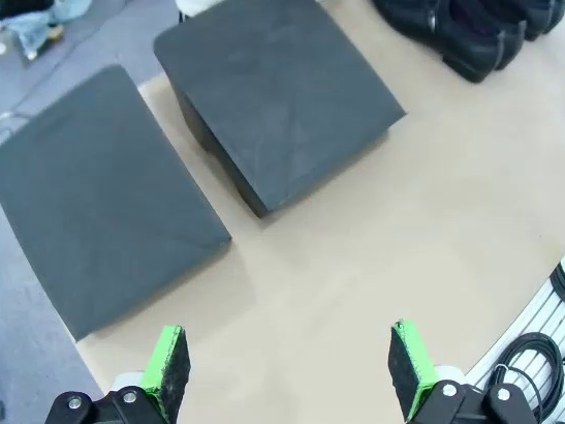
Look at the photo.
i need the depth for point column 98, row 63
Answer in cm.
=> 158.9 cm
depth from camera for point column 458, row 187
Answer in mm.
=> 476 mm
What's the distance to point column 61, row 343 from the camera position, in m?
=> 1.208 m
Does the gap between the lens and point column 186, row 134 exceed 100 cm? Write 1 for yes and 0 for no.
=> 0
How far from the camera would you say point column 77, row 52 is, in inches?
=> 63.7 in
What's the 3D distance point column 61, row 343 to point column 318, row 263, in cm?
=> 126.1 cm
